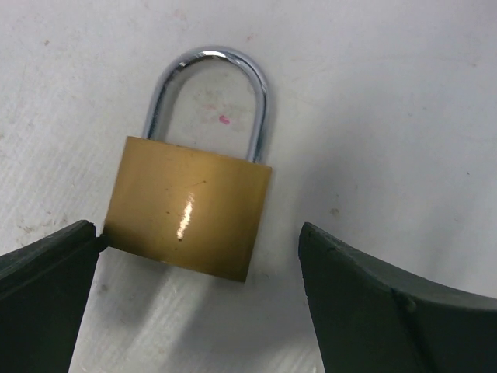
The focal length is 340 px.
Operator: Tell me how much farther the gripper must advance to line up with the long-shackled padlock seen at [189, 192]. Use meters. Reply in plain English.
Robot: 0.007 m.
